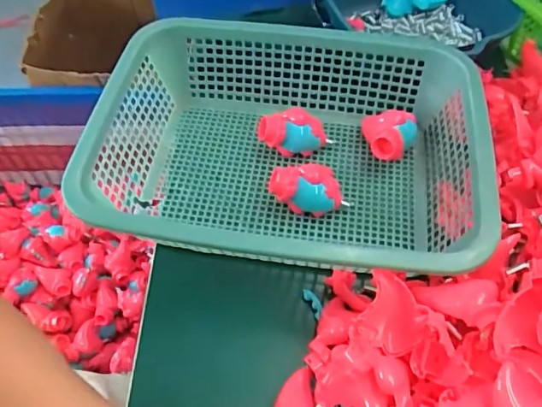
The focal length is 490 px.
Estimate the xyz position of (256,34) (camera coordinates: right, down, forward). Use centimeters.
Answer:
(-1.6, -17.6, 51.4)

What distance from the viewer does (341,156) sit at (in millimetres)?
537

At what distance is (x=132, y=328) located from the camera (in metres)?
0.93

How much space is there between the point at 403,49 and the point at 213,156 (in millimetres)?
229

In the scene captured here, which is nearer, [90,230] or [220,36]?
[220,36]

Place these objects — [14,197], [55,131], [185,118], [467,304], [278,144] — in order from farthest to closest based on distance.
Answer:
[14,197], [55,131], [185,118], [278,144], [467,304]

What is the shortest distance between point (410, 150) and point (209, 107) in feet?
0.76

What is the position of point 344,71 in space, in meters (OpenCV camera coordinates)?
(0.080, -0.142, 0.531)

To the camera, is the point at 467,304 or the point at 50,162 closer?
the point at 467,304

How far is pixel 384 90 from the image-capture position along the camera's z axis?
0.54 m

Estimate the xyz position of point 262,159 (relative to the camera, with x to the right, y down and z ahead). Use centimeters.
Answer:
(-1.0, -4.8, 53.6)

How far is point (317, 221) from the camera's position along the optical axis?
0.48 meters

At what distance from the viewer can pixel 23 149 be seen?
1.10 m

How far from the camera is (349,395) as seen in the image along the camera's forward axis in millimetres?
347

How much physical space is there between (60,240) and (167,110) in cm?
52.3

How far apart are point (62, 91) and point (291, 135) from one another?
70.1cm

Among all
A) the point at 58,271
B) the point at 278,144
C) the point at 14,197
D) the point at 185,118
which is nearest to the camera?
the point at 278,144

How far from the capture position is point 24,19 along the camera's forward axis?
68.80 inches

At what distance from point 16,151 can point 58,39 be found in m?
0.34

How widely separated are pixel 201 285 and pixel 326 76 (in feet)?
0.86

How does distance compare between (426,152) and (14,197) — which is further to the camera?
(14,197)

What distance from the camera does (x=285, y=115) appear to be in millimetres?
501

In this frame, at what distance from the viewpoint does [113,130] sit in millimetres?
455
